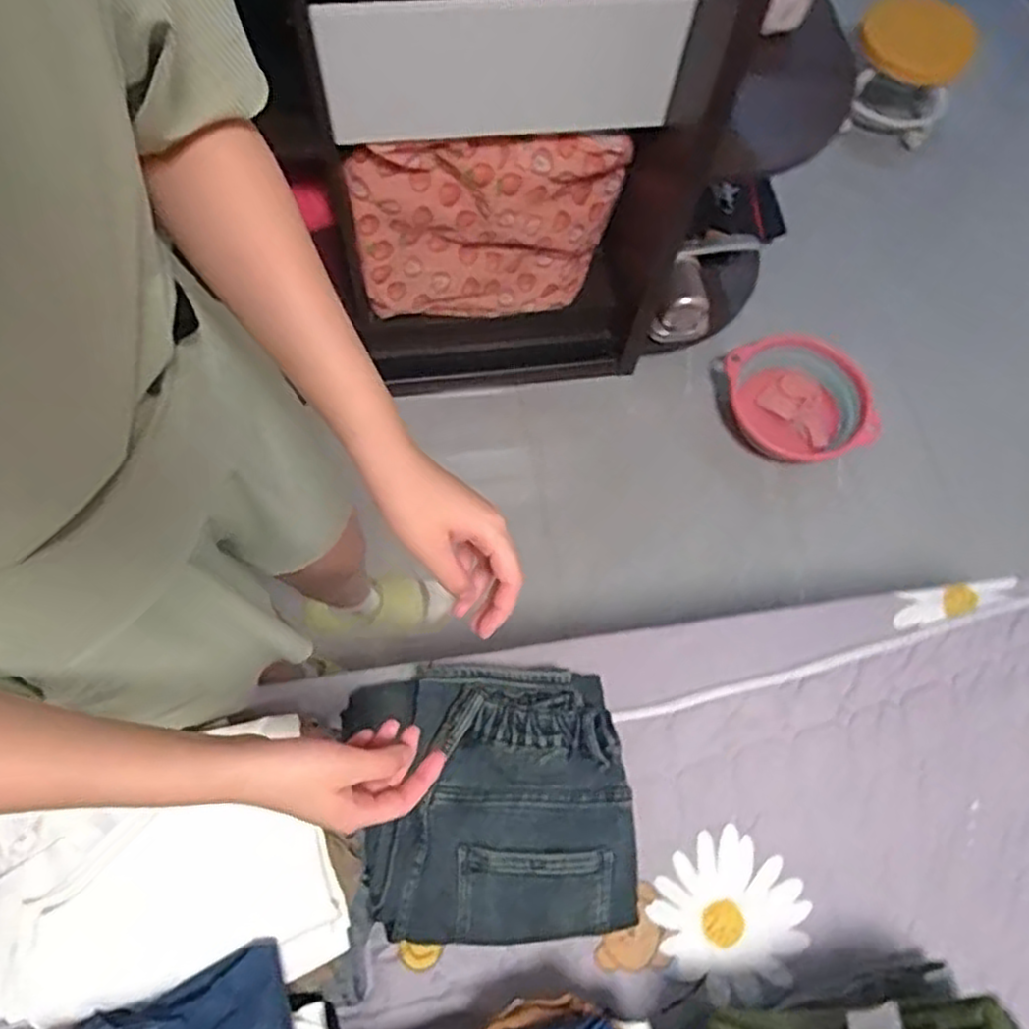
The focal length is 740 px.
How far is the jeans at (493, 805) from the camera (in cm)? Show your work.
Opposite edges: (363, 831), (634, 830)
True size ≈ 27.3 cm
Size in pixels = √((634 - 363)² + (831 - 830)²) = 271 px
Depth = focal length · true size / size in pixels = 740 · 27.3 / 271 = 74.5 cm
